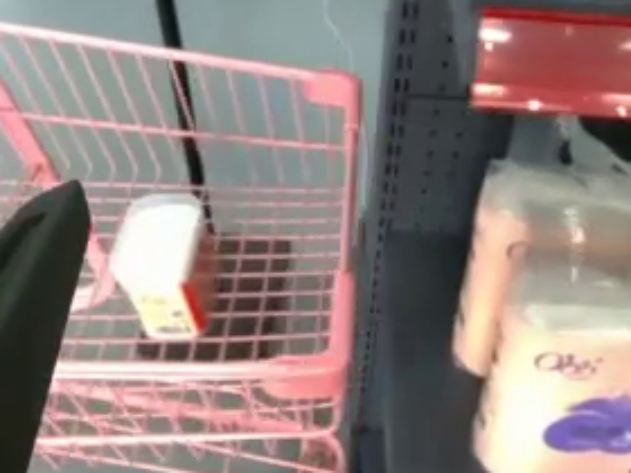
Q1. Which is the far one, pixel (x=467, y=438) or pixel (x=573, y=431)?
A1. Pixel (x=467, y=438)

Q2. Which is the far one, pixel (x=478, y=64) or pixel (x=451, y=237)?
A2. Pixel (x=451, y=237)

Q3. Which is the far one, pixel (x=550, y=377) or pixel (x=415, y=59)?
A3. Pixel (x=415, y=59)

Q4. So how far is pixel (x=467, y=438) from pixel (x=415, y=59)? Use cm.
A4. 31.9 cm

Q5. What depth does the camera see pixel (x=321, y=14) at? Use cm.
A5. 193.5 cm

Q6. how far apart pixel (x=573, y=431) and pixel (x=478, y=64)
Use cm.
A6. 33.2 cm

